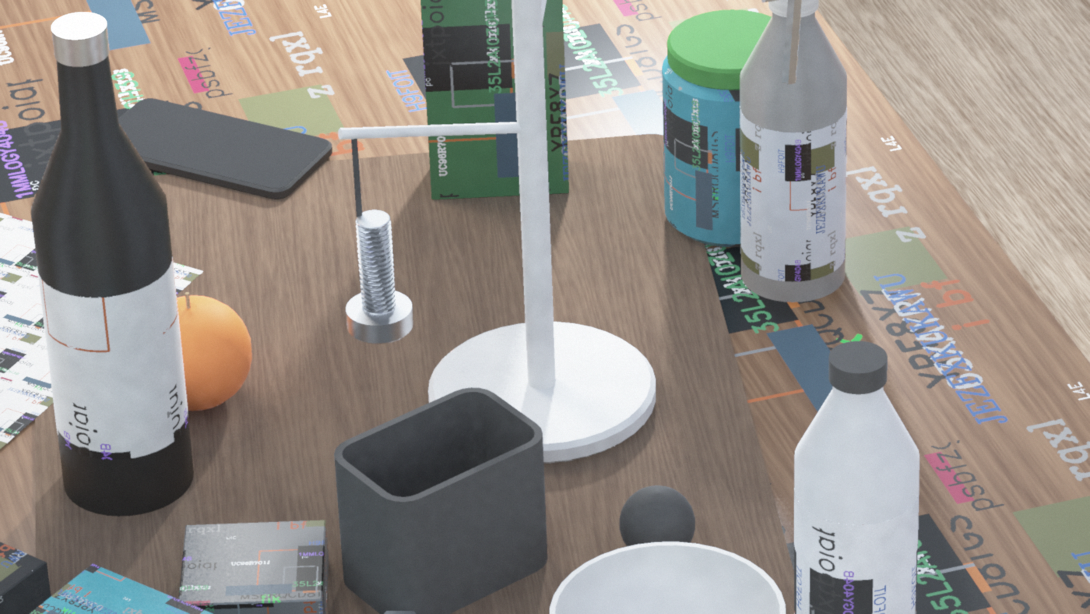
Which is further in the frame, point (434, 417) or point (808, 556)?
point (434, 417)

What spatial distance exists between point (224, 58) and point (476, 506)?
2.146 feet

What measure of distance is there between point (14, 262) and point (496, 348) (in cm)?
33.6

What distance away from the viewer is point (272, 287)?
2488mm

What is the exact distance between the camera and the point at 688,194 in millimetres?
2494

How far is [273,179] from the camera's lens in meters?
2.58

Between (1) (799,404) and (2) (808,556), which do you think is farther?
(1) (799,404)

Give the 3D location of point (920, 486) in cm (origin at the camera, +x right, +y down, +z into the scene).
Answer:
(21.7, 10.3, 229.0)

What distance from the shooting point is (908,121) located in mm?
4047

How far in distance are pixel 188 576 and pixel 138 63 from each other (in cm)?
63.8

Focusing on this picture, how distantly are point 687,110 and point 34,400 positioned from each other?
1.441 ft

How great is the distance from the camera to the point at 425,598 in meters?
2.18

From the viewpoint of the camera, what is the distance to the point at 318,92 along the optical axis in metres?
2.70

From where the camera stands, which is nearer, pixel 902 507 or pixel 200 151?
pixel 902 507

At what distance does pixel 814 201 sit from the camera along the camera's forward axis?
2420mm

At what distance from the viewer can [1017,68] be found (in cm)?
413.0

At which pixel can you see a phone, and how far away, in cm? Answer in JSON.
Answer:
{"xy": [223, 148], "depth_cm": 261.7}

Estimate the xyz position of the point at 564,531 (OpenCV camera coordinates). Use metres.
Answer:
(0.011, 0.128, 2.262)
